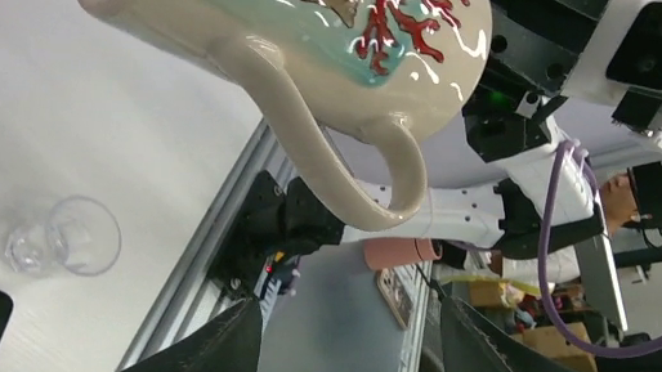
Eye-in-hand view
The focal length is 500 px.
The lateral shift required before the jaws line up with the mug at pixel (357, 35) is 0.1 inches to the right.
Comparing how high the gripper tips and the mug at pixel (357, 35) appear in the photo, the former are lower.
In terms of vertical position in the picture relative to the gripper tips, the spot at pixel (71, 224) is further up.
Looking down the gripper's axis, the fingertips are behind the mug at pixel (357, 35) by 3.3 inches.
